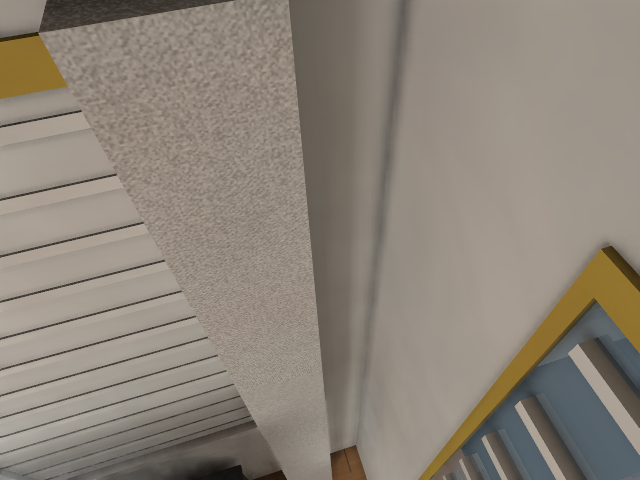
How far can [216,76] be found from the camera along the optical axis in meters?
0.418

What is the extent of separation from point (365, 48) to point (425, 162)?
0.584 feet

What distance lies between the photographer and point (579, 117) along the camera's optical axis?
1.074 feet

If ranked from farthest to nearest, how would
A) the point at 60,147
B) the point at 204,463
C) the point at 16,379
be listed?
the point at 204,463
the point at 16,379
the point at 60,147

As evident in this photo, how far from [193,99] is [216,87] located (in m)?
0.026

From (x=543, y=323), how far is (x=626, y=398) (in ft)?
0.320

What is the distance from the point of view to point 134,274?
2.585 feet

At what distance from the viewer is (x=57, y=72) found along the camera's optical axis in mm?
486

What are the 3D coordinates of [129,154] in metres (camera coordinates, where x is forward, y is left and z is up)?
(0.455, 0.204, 0.091)

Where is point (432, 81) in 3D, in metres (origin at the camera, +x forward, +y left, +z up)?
(0.534, -0.141, 0.199)

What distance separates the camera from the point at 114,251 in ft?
2.416

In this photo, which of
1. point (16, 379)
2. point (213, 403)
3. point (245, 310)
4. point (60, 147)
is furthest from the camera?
point (213, 403)

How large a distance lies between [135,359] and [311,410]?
0.548m

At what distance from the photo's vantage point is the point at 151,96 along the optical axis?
414 mm

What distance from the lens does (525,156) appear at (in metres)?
0.399

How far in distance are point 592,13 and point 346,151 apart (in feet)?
1.463

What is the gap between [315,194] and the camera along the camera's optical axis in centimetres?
77.4

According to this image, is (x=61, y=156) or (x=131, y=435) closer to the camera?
(x=61, y=156)

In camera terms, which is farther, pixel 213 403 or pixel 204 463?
pixel 204 463

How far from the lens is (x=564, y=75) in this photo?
1.087 ft

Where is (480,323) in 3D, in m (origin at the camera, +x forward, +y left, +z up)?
(0.571, -0.215, -0.112)

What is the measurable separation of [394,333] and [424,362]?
16.8cm

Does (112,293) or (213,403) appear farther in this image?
(213,403)
